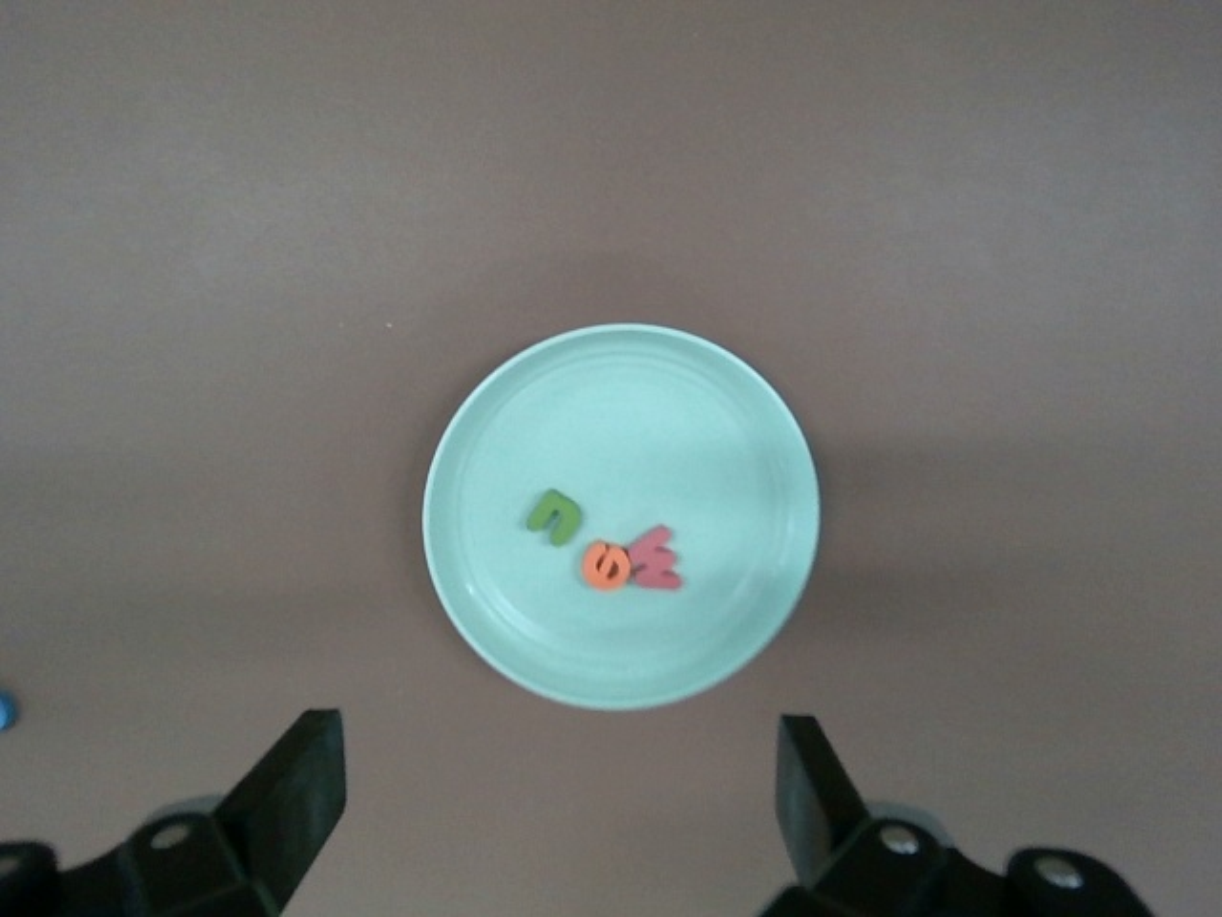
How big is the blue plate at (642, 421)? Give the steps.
Physical size ≈ 19.8 cm
Opposite edges: (424, 516), (818, 516)
Size in pixels = 818 − 424 = 394 px
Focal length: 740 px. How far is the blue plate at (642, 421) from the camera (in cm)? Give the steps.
Distance from the camera = focal length × physical size ÷ size in pixels = 740 × 19.8 ÷ 394 = 37.2 cm
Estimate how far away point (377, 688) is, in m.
0.406
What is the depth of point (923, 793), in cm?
43.8
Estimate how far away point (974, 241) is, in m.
0.381
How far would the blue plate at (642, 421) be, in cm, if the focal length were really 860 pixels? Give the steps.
Distance from the camera = focal length × physical size ÷ size in pixels = 860 × 19.8 ÷ 394 = 43.2 cm
